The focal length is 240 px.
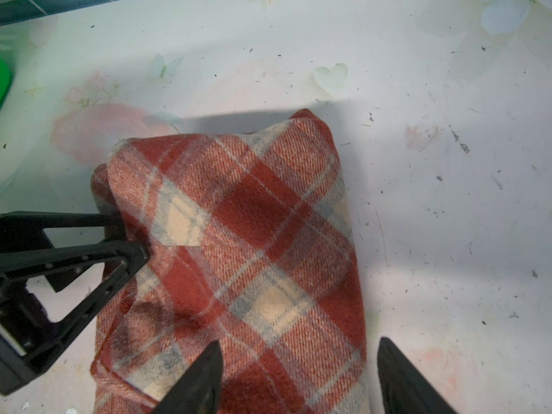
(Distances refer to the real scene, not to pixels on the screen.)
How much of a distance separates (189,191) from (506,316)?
236mm

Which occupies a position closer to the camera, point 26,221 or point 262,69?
point 26,221

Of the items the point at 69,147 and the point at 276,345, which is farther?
the point at 69,147

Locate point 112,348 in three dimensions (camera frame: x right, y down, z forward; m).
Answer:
(-0.111, 0.091, 0.168)

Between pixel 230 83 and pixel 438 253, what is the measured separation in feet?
0.833

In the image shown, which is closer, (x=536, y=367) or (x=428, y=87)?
(x=536, y=367)

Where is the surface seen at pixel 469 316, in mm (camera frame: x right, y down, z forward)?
(143, 75, 159)

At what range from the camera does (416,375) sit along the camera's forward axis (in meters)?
0.064

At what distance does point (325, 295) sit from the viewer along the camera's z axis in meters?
0.155

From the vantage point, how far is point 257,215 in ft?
0.504

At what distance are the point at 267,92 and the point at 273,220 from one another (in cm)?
15.3

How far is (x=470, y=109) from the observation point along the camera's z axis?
0.631 ft

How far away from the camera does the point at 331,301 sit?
6.12 inches

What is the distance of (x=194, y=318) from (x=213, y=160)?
0.104 m

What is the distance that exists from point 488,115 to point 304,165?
0.552 ft

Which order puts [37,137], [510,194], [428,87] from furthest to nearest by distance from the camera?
1. [37,137]
2. [428,87]
3. [510,194]

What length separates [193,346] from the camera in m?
0.159

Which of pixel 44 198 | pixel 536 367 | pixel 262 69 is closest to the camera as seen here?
pixel 536 367

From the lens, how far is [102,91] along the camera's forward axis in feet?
1.024

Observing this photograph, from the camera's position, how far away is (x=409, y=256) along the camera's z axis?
179 mm

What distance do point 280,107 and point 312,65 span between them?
53mm

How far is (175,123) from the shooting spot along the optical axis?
272 millimetres

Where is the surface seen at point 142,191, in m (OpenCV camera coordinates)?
(-0.089, -0.010, 0.168)
